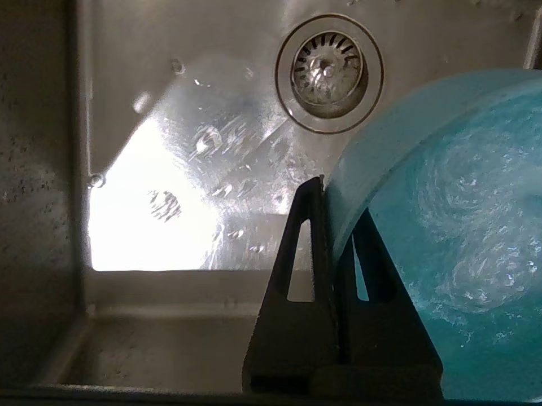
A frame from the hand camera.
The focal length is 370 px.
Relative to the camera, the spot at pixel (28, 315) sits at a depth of 27 cm.
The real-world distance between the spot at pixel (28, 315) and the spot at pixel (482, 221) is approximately 30 cm.
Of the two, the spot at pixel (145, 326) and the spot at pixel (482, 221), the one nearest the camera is the spot at pixel (482, 221).
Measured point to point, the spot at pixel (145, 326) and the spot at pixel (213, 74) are 25 cm apart.
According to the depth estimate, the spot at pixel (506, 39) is 37 cm from the camera.
